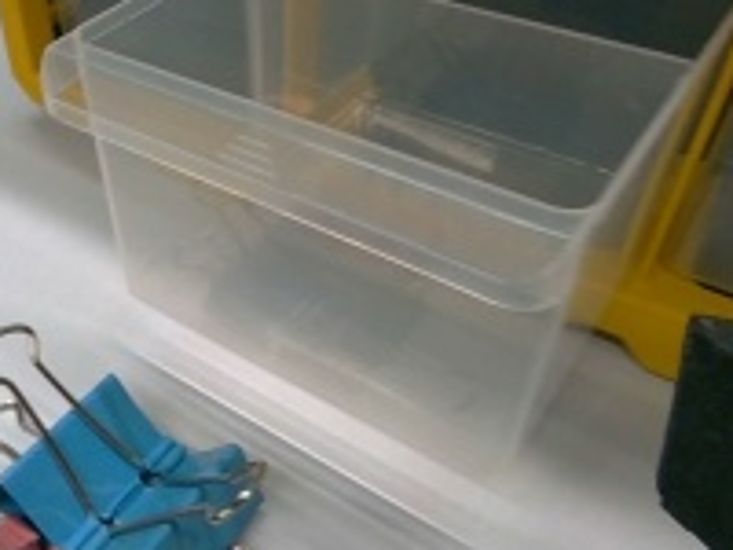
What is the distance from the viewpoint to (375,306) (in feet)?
0.548

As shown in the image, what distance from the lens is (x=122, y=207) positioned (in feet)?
0.641

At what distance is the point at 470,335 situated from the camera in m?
0.158

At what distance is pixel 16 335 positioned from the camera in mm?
236

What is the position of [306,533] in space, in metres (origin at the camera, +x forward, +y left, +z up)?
(0.196, 0.015, -0.064)

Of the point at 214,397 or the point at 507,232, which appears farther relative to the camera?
the point at 214,397

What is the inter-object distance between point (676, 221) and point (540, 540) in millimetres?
93

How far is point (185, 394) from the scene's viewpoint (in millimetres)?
225

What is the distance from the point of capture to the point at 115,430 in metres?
0.196

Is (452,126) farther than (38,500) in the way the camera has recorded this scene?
Yes

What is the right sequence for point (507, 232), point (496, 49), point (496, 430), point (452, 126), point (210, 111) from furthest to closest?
point (452, 126)
point (496, 49)
point (496, 430)
point (210, 111)
point (507, 232)

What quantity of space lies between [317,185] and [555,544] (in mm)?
113

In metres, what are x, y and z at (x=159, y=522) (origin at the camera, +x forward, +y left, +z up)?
(0.175, 0.047, -0.056)

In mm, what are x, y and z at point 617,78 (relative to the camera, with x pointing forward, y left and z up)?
(190, -54, 43)

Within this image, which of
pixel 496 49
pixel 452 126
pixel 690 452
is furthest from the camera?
pixel 452 126

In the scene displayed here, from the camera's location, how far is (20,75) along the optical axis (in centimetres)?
31.7

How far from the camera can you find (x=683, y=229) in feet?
0.760

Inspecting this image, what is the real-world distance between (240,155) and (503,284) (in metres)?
0.053

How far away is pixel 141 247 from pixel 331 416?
0.232 ft

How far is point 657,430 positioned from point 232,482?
117 millimetres

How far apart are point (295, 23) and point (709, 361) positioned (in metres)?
0.160

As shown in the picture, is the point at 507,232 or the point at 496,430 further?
the point at 496,430

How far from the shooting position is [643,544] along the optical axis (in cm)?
20.3
